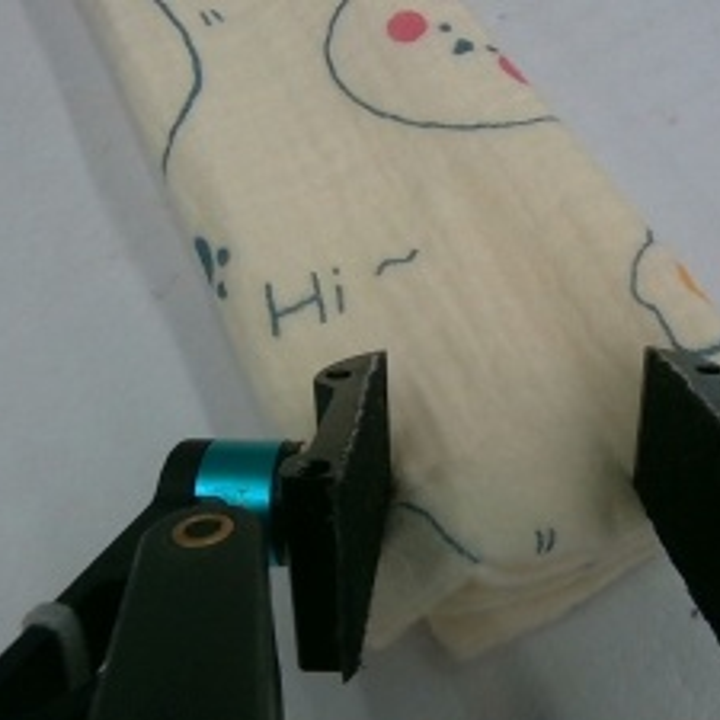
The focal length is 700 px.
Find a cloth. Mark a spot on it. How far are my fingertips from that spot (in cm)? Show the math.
Where the fingertips would meet: at (498, 423), depth: about 11.2 cm
Cloth: at (408, 219), depth: about 11.9 cm
Forward = object depth - fingertip depth = 11.9 - 11.2 = 0.7 cm
Right of the fingertips: about -1.5 cm
Down from the fingertips: about -3.5 cm
Straight-line distance = sqrt(forward^2 + right^2 + down^2) = sqrt(0.7^2 + (-1.5)^2 + (-3.5)^2) = 3.9 cm
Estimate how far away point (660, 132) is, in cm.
14.5
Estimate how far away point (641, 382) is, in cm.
10.0
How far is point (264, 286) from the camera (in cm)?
11.6
